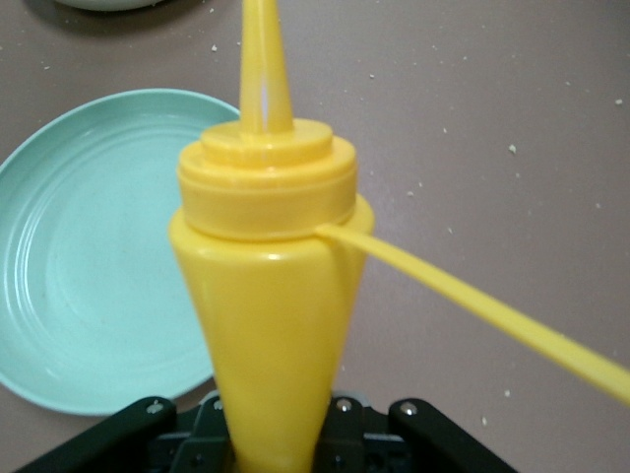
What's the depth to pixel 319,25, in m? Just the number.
0.303
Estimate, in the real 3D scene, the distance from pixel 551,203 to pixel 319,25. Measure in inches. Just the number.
8.6
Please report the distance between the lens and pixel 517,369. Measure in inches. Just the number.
8.2
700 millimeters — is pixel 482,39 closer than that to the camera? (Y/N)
Y
